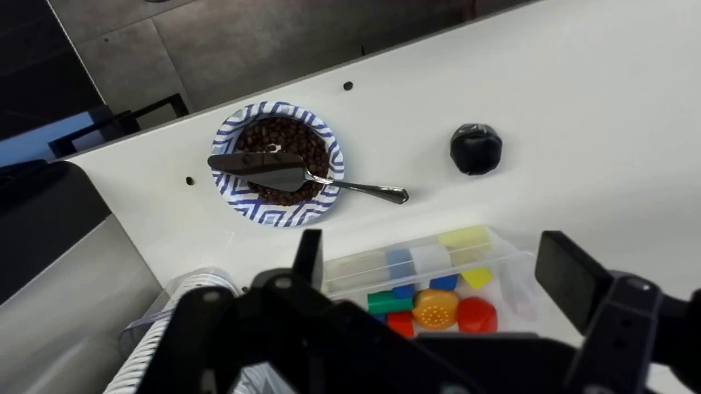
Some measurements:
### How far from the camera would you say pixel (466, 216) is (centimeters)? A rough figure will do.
Roughly 53 cm.

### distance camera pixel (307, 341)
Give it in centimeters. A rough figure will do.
Maybe 10 cm.

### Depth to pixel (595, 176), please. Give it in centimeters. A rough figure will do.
The camera is 50 cm from pixel (595, 176).

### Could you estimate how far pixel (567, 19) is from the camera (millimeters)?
It's about 428 mm away.

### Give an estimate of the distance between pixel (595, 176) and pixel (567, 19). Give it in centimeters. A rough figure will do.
My estimate is 19 cm.

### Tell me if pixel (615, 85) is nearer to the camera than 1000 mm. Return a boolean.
True

